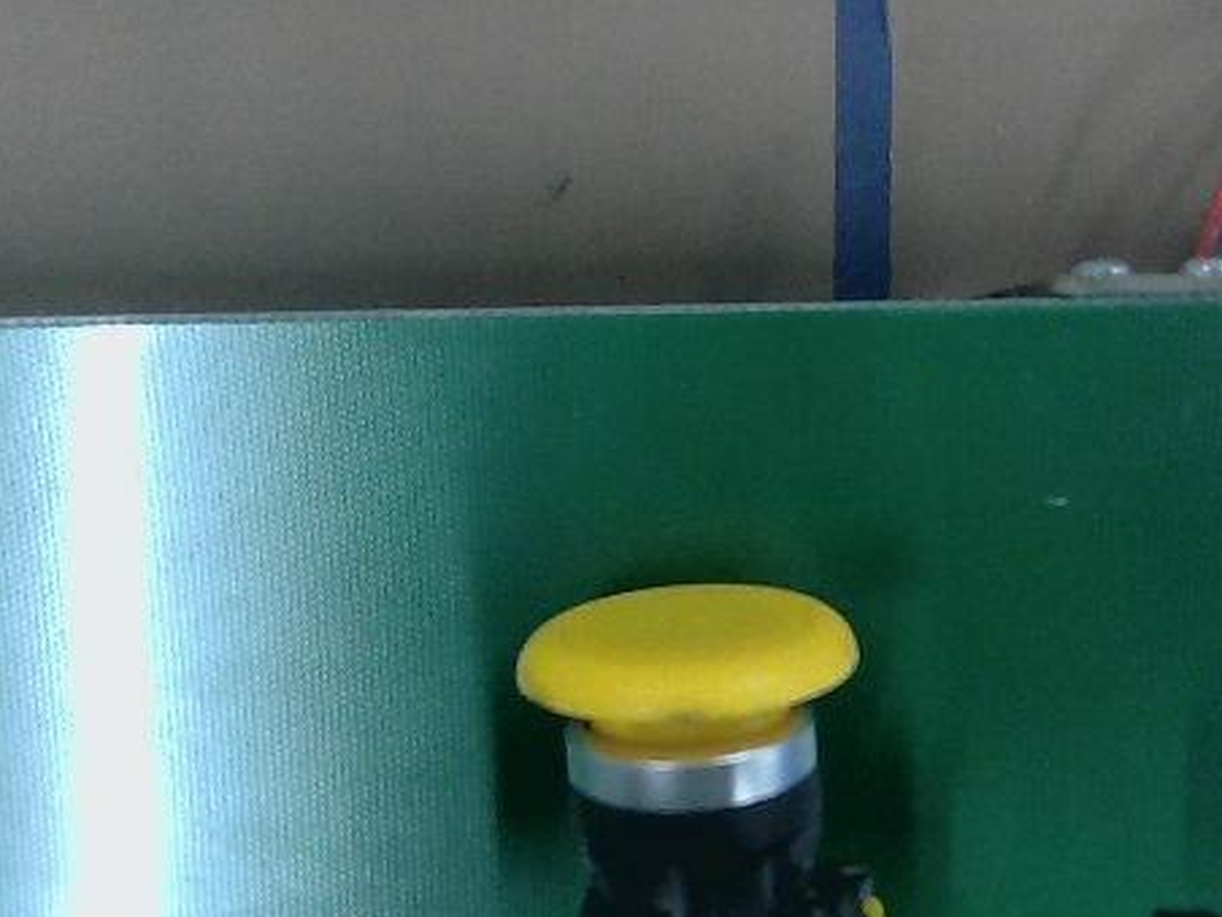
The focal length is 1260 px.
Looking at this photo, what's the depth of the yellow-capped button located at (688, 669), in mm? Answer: The yellow-capped button located at (688, 669) sits about 145 millimetres away.
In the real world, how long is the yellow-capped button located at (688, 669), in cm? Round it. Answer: 4 centimetres end to end.
